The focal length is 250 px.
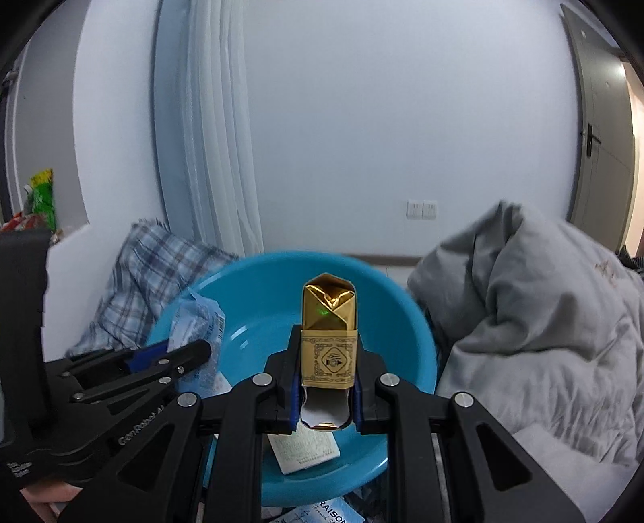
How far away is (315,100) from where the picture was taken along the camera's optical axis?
3.234 ft

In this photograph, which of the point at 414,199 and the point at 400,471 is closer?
the point at 400,471

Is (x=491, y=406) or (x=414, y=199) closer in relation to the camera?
(x=491, y=406)

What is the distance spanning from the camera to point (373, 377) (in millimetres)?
84

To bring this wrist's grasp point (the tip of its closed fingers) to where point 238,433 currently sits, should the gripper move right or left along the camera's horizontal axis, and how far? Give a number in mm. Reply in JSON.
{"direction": "left", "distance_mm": 23}

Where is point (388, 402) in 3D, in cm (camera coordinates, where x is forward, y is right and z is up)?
(7.3, 2.3, -4.5)

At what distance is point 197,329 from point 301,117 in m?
1.171

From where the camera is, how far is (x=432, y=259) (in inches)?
13.19

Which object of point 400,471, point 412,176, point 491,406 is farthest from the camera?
point 412,176

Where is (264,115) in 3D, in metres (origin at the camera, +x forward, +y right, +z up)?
(1.043, -0.282, 0.767)

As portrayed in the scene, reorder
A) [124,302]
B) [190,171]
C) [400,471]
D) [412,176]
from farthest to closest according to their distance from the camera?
[412,176]
[190,171]
[124,302]
[400,471]

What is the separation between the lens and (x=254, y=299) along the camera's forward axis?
1.254ft

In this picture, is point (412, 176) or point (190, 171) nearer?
point (190, 171)

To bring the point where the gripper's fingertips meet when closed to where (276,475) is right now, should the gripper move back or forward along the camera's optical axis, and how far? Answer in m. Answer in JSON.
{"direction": "forward", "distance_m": 0.041}

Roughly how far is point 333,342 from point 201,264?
464 millimetres

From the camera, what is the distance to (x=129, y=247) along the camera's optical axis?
375 millimetres

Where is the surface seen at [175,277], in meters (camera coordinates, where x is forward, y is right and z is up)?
(0.426, -0.284, -0.017)

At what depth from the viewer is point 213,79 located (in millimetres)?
520

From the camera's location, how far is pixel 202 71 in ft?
1.588

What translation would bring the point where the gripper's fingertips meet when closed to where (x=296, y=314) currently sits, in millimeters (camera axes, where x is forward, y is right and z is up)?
(269, -40, -38)

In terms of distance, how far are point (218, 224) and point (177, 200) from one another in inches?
6.46

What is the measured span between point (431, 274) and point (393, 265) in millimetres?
1102

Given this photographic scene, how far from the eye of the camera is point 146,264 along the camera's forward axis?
1.302 feet

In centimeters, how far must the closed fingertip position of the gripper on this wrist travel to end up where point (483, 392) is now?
15.4

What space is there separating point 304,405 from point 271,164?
1.268 metres

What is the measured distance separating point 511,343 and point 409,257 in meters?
1.252

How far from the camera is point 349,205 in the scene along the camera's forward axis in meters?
1.256
